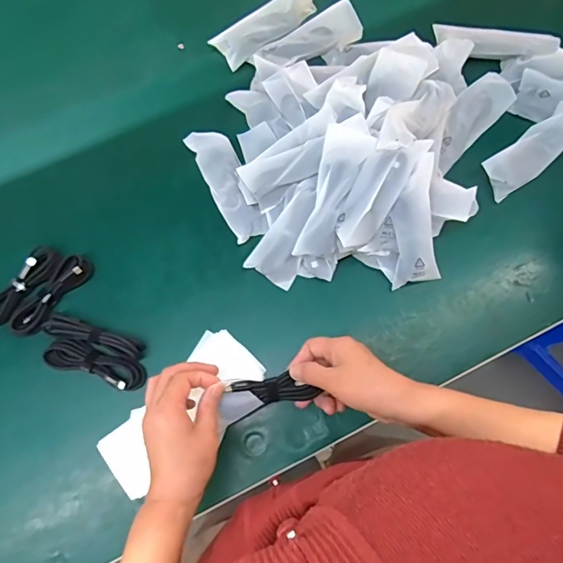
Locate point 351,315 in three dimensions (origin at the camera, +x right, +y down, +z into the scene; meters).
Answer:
(0.083, 0.041, 0.556)

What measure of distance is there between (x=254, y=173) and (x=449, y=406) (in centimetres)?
33.3

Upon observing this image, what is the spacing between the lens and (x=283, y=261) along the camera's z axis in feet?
1.774

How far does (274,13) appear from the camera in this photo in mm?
620

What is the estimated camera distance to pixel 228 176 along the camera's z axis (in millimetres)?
574

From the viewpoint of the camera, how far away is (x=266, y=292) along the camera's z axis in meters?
0.566

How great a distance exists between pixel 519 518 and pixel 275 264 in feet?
1.272

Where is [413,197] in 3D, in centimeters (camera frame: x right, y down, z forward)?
(14.6, -9.3, 51.3)

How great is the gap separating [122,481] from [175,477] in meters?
0.146

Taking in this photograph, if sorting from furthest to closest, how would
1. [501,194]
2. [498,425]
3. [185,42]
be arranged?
[185,42] > [501,194] > [498,425]

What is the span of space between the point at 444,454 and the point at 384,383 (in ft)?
0.624

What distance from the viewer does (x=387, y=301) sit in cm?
56.0

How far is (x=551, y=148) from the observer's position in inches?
23.30

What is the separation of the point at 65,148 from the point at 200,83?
0.669ft

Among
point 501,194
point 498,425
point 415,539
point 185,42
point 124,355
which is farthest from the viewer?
point 185,42

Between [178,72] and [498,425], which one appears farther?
[178,72]

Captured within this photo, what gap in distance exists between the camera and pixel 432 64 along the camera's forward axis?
1.846ft

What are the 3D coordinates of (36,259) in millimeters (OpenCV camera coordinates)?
(-291, -26, 552)

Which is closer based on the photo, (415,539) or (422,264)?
(415,539)

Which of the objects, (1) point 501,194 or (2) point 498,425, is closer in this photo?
(2) point 498,425

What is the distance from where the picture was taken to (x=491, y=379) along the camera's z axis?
1325 millimetres

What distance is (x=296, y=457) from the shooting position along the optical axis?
1.688 ft

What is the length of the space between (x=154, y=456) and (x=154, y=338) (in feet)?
0.583
